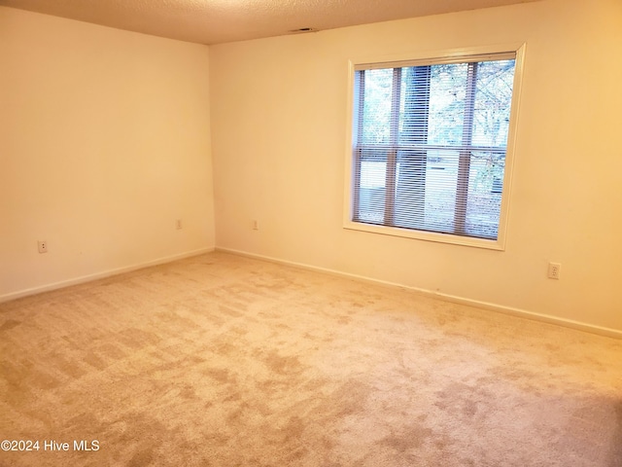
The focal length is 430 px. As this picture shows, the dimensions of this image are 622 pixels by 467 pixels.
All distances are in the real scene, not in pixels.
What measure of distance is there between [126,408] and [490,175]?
305 centimetres

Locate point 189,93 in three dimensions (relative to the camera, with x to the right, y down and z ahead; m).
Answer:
(-1.39, -1.59, 4.86)

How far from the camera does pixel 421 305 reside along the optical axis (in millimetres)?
3666

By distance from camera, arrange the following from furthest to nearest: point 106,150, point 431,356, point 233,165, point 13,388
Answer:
point 233,165, point 106,150, point 431,356, point 13,388

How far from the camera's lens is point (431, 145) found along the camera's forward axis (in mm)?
3697

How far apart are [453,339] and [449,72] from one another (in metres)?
2.14

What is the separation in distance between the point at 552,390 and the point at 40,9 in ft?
15.1

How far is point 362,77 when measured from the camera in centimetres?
397

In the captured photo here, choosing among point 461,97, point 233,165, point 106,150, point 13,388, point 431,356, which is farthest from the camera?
point 233,165

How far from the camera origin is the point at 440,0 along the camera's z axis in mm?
3062

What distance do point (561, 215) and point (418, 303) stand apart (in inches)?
51.5

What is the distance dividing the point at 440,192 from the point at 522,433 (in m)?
2.12

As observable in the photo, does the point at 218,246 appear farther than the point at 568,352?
Yes

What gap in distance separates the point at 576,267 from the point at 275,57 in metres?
3.39

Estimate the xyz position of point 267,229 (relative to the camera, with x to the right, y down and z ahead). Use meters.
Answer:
(-0.50, -0.05, 4.89)

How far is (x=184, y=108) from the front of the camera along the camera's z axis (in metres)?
4.84

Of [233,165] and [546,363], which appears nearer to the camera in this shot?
[546,363]

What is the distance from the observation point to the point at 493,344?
9.78ft

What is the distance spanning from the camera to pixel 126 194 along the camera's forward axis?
4410mm

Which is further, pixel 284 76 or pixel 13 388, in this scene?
pixel 284 76

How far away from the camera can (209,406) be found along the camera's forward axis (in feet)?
7.35

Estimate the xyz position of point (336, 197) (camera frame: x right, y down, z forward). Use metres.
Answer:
(0.26, -0.37, 4.29)

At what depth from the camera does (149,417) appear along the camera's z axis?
2139mm
